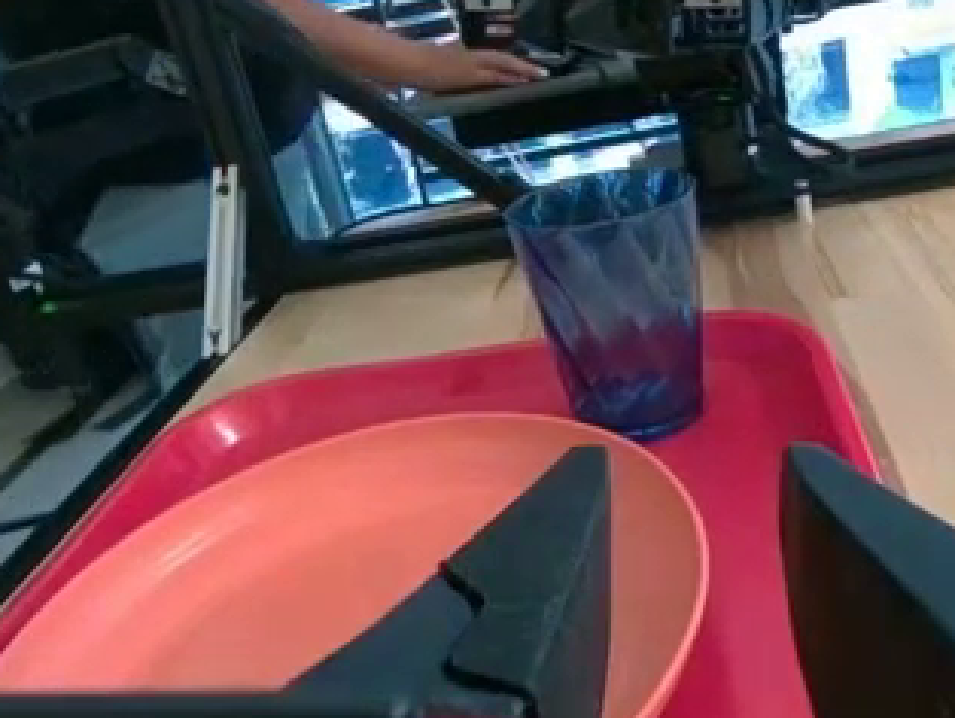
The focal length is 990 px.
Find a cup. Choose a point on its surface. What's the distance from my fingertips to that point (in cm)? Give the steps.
Where the fingertips would meet: pixel (702, 486), depth ≈ 10.9 cm
Cup: pixel (603, 226), depth ≈ 42.3 cm
Ahead = object depth − fingertip depth = 42.3 − 10.9 = 31.4 cm
Right of the fingertips ≈ -1.2 cm
Down from the fingertips ≈ -5.7 cm
Distance = √(ahead² + right² + down²) = √(31.4² + (-1.2)² + (-5.7)²) = 31.9 cm
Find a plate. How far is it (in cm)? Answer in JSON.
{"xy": [244, 585], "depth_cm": 41.2}
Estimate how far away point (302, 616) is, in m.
0.388
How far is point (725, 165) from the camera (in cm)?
74.1
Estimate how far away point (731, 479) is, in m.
0.433
